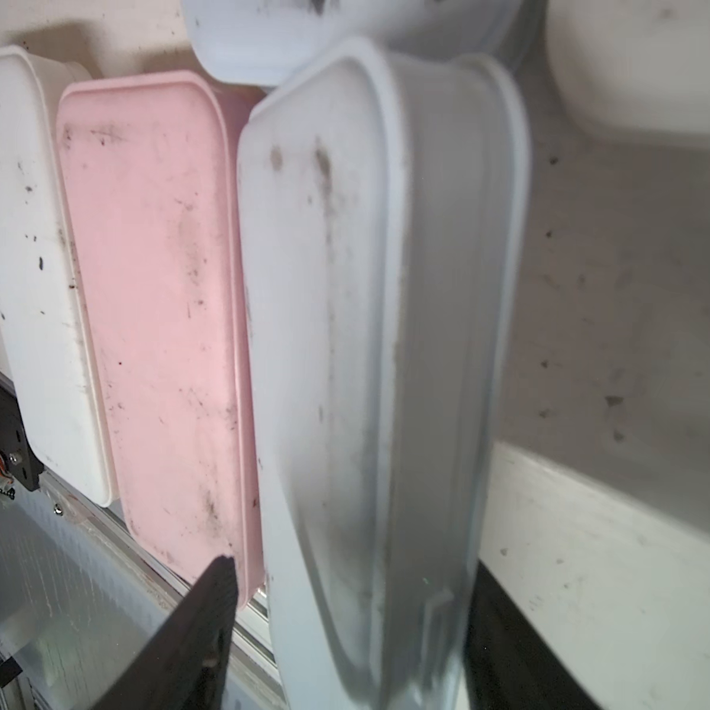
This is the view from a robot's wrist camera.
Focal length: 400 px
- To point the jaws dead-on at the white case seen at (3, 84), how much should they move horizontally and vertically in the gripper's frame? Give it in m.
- left 0.135 metres / up 0.105 metres
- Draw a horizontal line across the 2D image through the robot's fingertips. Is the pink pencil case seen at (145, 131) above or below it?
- above
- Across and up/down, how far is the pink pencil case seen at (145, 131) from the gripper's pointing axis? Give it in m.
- left 0.064 metres / up 0.090 metres
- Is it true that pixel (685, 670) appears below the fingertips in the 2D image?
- yes
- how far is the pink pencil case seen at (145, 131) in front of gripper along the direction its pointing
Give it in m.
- roughly 0.077 metres
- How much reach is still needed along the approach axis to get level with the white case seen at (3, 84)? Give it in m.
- roughly 0.118 metres
